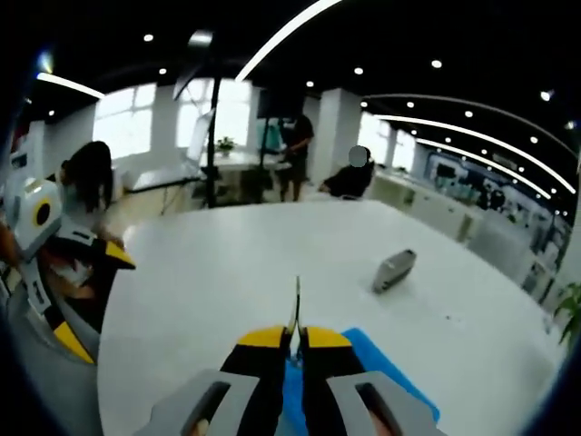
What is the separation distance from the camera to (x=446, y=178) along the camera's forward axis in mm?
3627

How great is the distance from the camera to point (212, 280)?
0.325 m

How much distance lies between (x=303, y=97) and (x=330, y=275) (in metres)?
1.503

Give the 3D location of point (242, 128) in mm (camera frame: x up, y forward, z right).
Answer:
(2167, 3569, -1069)

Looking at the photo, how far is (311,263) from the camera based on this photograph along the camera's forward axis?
1.361 feet

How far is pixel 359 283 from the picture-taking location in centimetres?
36.5

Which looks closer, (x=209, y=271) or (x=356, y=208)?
(x=209, y=271)

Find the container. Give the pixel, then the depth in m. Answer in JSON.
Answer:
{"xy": [368, 359], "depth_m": 0.178}

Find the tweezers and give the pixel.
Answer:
(295, 313)

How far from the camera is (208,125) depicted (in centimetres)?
53.8

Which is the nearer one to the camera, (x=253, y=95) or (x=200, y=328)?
(x=200, y=328)

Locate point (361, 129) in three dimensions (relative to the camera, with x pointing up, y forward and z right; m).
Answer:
(2.652, 4.306, 1.800)

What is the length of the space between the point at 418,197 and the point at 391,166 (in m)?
3.700

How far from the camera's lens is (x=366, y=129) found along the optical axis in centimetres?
436.0

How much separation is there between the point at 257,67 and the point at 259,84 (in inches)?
20.50

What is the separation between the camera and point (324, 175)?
3.698m

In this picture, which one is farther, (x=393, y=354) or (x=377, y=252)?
(x=377, y=252)

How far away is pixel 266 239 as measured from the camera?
19.34 inches

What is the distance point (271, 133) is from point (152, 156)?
3158mm
